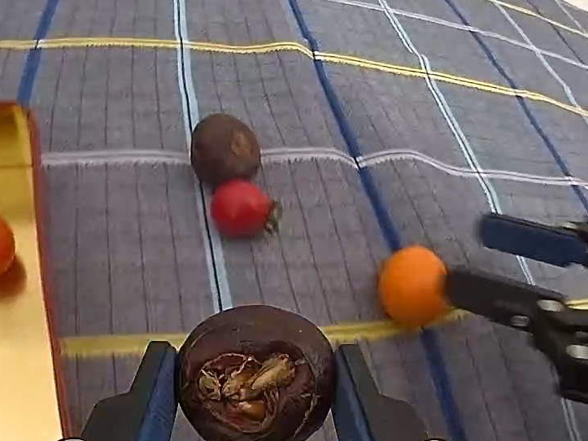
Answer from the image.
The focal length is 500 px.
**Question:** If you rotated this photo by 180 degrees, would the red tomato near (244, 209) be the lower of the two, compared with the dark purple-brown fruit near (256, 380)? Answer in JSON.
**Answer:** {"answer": "yes"}

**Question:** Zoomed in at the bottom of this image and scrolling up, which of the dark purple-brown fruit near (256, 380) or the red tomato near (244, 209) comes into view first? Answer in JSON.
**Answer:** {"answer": "the dark purple-brown fruit"}

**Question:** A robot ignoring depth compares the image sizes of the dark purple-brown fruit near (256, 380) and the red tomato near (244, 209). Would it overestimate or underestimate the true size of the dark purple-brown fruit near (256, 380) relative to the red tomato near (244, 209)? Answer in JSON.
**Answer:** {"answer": "overestimate"}

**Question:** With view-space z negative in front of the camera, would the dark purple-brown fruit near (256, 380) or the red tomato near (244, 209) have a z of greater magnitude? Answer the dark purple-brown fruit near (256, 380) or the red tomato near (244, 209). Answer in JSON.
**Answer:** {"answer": "the red tomato"}

